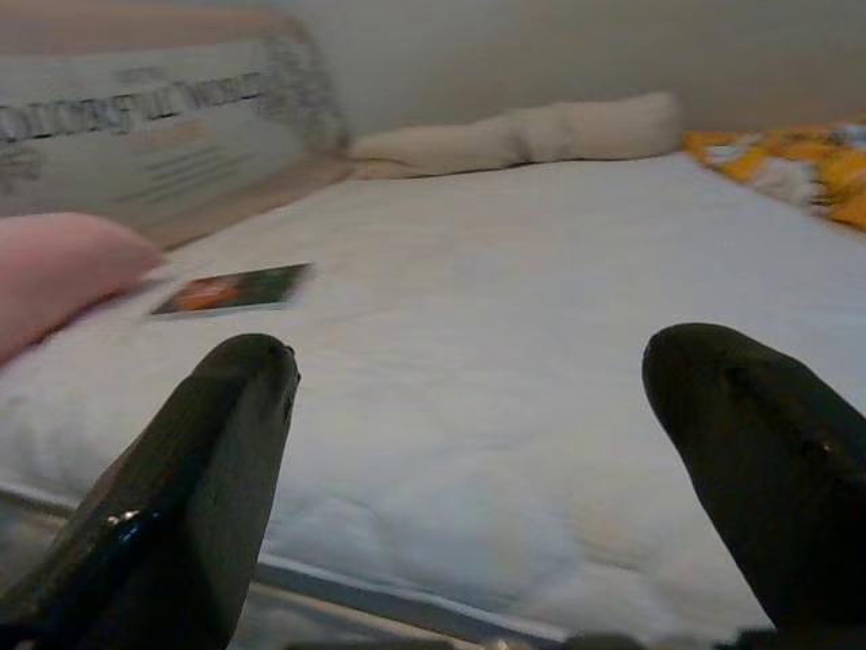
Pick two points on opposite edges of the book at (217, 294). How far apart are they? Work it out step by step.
Actual size: about 20.0 cm
Opposite edges: (164, 302), (299, 283)
Size in pixels = sqrt((299 - 164)^2 + (302 - 283)^2) = 136 px
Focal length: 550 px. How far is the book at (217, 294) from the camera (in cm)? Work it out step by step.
Depth = focal length * actual size / size in pixels = 550 * 20.0 / 136 = 80.9 cm
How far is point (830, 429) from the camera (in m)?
0.065
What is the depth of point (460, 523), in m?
0.367
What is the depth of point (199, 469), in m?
0.063
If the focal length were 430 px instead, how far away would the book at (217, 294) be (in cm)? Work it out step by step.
Depth = focal length * actual size / size in pixels = 430 * 20.0 / 136 = 63.2 cm
